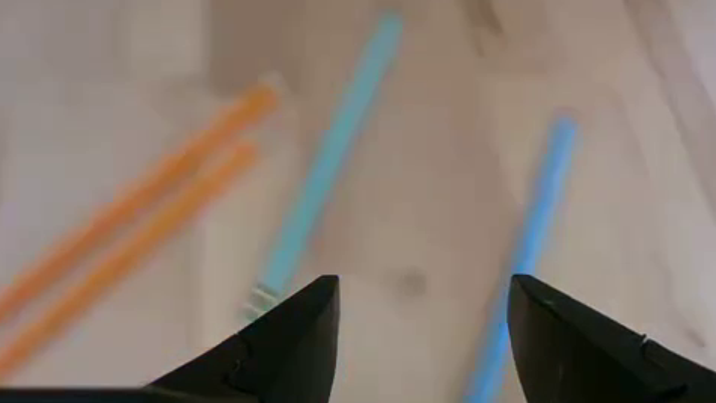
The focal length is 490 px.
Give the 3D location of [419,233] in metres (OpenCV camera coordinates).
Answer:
(0.028, 0.014, 0.216)

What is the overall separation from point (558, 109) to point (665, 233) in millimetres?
77

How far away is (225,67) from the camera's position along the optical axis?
0.832 feet

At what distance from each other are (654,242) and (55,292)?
261mm

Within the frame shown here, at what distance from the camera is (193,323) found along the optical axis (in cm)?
20.1

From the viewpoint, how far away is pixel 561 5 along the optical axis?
10.60 inches

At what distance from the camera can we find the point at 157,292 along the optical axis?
0.679 ft

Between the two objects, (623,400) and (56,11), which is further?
(56,11)

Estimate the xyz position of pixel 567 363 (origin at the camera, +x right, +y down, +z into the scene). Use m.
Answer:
(0.034, 0.026, 0.076)

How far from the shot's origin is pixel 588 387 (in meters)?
0.07

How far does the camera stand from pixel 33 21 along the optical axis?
26.7 centimetres

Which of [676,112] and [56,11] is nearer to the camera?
[676,112]

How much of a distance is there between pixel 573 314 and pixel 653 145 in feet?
0.63

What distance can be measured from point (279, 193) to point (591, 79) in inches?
6.69

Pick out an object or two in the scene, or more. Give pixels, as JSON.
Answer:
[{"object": "blue pencil", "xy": [507, 299]}]

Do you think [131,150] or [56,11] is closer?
[131,150]

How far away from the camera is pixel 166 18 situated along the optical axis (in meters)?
0.27

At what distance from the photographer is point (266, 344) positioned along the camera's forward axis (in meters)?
0.07
